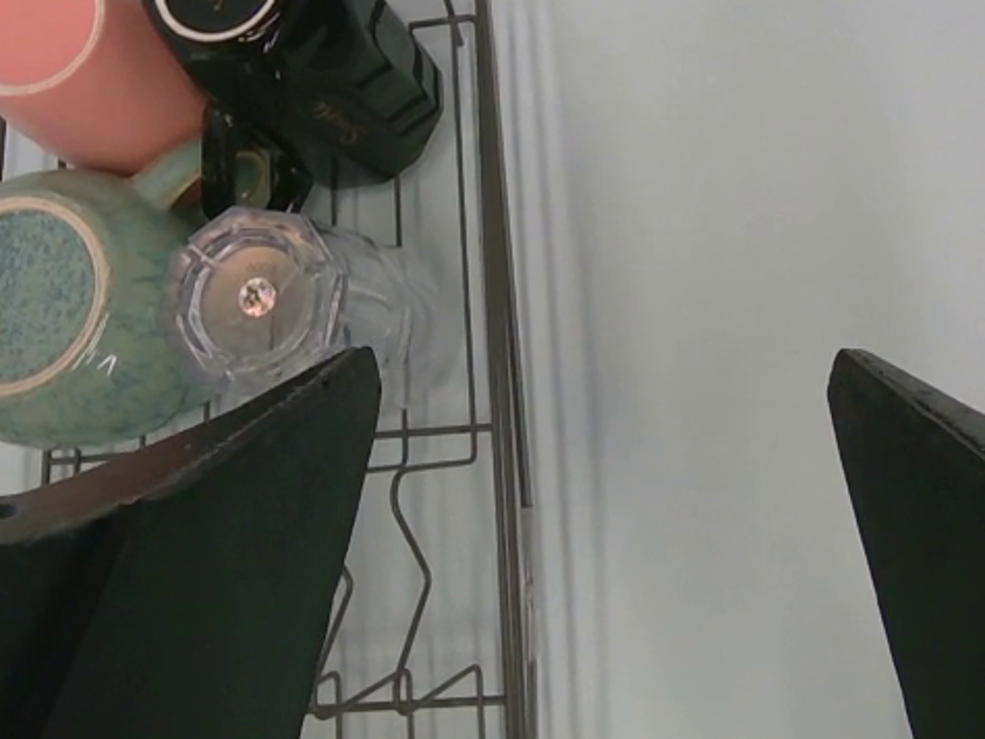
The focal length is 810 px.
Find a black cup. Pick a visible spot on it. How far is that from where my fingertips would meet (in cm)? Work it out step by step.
Where the fingertips would meet: pixel (602, 366), depth ≈ 14.9 cm
Black cup: pixel (264, 9), depth ≈ 26.1 cm
Forward = object depth - fingertip depth = 26.1 - 14.9 = 11.2 cm
Right of the fingertips ≈ -11.0 cm
Down from the fingertips ≈ -10.3 cm
Distance = sqrt(forward^2 + right^2 + down^2) = sqrt(11.2^2 + (-11.0)^2 + (-10.3)^2) = 18.8 cm
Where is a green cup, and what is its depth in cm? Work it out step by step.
Position in the image: (52, 358)
Edge pixels: (65, 171), (74, 445)
Span in the image = sqrt((74 - 65)^2 + (445 - 171)^2) = 274 px
Real span ≈ 10.0 cm
Depth = focal length * real span / span in the image = 810 * 10.0 / 274 = 29.6 cm
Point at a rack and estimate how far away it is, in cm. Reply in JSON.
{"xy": [426, 665], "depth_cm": 34.9}
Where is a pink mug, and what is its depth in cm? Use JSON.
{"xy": [52, 36], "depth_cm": 27.8}
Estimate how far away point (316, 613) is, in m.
0.119
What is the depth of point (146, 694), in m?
0.077
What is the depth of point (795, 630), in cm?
34.1
